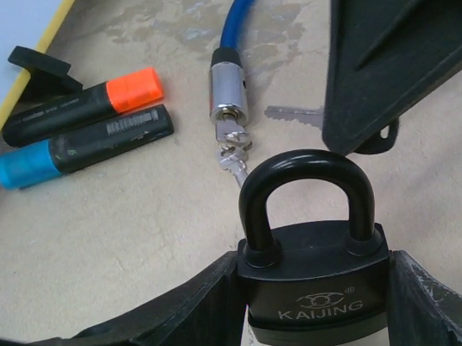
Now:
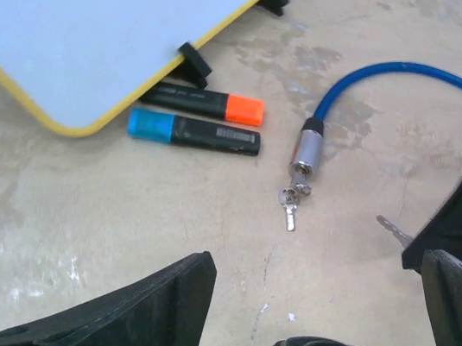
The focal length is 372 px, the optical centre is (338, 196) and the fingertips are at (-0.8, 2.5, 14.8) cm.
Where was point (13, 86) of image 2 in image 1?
out of view
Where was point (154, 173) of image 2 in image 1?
[59, 215]
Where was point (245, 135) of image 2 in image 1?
[144, 115]
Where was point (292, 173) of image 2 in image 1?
[216, 126]
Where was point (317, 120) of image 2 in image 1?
[225, 50]
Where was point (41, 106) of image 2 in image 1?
out of view
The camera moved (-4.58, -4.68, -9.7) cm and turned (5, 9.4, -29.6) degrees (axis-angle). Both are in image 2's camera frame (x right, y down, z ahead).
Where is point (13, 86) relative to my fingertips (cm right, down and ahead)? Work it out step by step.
Same point in image 1: out of view, so can't triangulate
Depth by eye ≈ 22.9 cm
Right of the camera ≈ -20.3 cm
Down from the camera ≈ -6.9 cm
Offset = (right, down, depth) - fingertips = (-20.3, -6.9, 22.9) - (-0.8, 2.5, 14.8) = (-19.5, -9.4, 8.1) cm
Between the fingers? no
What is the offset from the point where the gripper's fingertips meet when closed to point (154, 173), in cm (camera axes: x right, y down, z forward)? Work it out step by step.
Same point in image 1: (59, 215)
Lens distortion: small
With the camera's turn undone = (59, 215) rotated by (-5, -9.4, 29.6) degrees = (-21, 74)
Disparity in x = -21 - 154 = -175 px
Pixels from centre = -21 - 338 = -359 px
Depth = (focal length × move right - pixels from centre × move ahead) / disparity = (372 × (-4.58) - (-359) × (-9.7)) / (-175) = (-1703.76 - 3482.3) / (-175) = -5186.06 / (-175) = 29.6 cm
Right of the camera ≈ -14.8 cm
Down from the camera ≈ -1.9 cm
Offset = (right, down, depth) - fingertips = (-14.8, -1.9, 29.6) - (-0.8, 2.5, 14.8) = (-14.0, -4.4, 14.8) cm
Between the fingers? no
